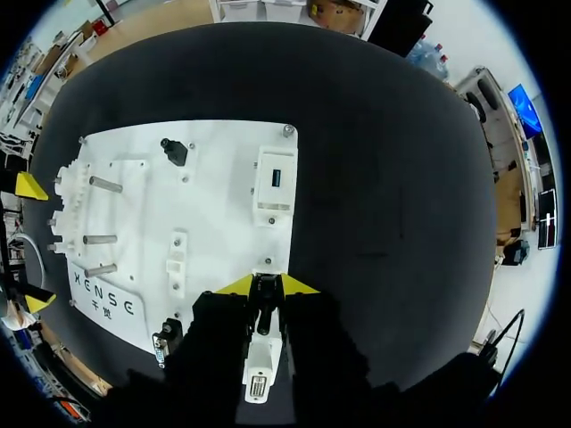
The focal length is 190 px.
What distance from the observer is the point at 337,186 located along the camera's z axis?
15.5 cm

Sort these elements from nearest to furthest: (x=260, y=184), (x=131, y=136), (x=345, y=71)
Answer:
(x=260, y=184), (x=131, y=136), (x=345, y=71)

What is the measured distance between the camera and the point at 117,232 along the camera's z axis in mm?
137

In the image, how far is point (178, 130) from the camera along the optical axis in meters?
0.15

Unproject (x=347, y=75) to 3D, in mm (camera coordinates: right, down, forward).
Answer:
(85, -158, 170)

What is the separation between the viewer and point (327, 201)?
153mm

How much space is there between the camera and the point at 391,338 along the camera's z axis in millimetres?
141

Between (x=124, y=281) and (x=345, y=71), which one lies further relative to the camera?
(x=345, y=71)

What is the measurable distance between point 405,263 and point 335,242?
0.276 ft

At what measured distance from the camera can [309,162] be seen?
0.512 ft

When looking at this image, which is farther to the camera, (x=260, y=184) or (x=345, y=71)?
(x=345, y=71)

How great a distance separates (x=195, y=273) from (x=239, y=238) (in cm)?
4.8

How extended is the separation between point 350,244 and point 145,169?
7.74 inches

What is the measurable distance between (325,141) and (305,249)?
9.6 cm

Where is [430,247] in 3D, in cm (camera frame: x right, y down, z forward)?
(17.0, 4.2, 15.2)

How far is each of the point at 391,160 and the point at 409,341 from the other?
0.696 feet

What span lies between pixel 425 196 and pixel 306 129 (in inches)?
5.77

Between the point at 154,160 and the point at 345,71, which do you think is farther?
the point at 345,71

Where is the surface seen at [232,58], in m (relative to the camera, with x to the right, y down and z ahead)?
(-0.051, -0.179, 0.167)

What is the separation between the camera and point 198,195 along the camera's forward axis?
0.472 feet

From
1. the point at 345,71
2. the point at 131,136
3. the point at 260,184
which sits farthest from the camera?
the point at 345,71

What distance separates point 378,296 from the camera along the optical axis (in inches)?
5.73

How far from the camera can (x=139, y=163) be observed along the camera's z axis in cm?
14.4
